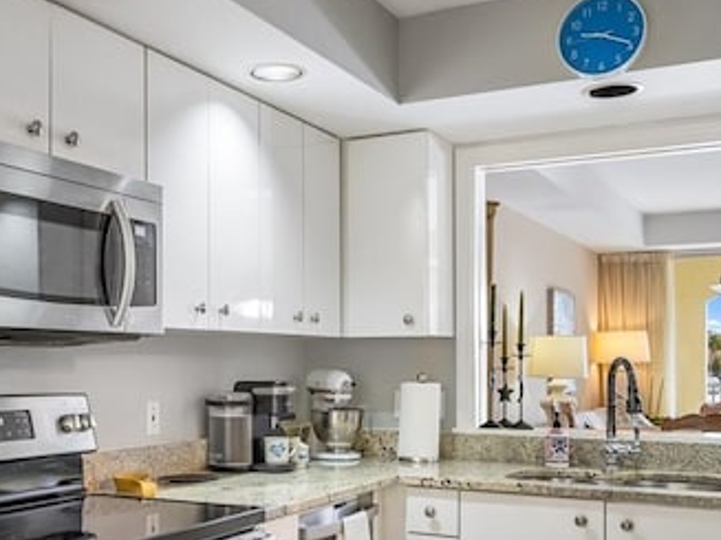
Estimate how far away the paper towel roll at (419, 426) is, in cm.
348.6
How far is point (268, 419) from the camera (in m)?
3.29
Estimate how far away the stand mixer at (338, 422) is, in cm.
356.6
